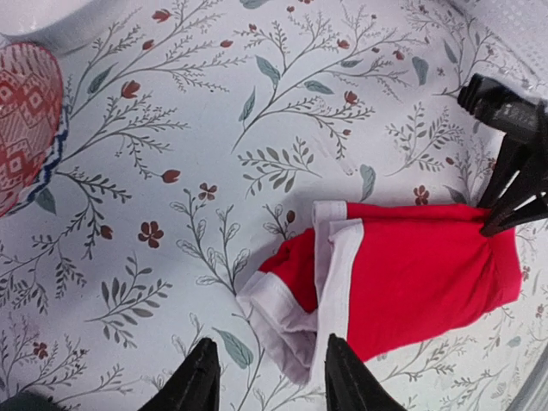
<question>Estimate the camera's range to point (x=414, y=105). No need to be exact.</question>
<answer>22 centimeters</answer>
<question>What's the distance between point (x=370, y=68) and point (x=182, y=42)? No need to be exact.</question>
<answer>15 centimeters</answer>
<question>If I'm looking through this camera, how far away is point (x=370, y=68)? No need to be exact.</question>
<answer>22 centimeters</answer>
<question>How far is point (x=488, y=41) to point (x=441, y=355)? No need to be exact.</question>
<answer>36 centimeters</answer>
